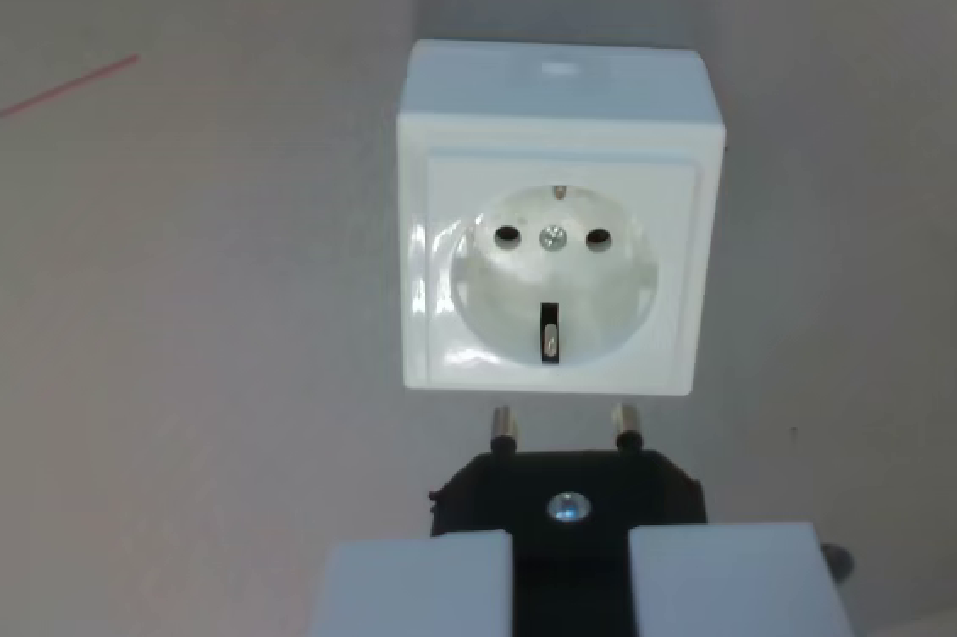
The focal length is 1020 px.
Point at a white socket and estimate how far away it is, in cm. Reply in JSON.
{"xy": [559, 165], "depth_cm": 18.5}
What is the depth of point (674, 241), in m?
0.195
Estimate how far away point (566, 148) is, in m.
0.185
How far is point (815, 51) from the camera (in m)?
0.230
